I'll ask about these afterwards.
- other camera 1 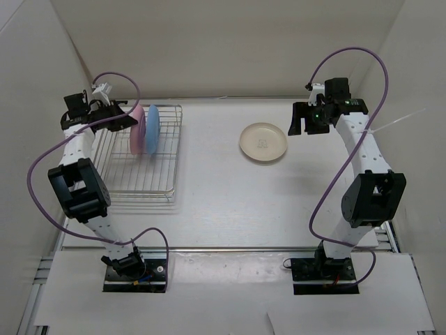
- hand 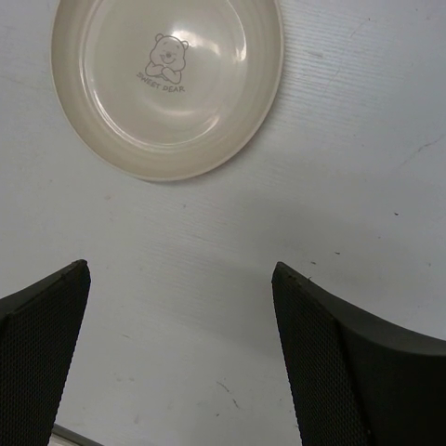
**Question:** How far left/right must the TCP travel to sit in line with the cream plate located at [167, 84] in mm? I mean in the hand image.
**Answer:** Left: 19 mm.

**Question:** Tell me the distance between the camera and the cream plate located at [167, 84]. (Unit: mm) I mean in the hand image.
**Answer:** 318 mm.

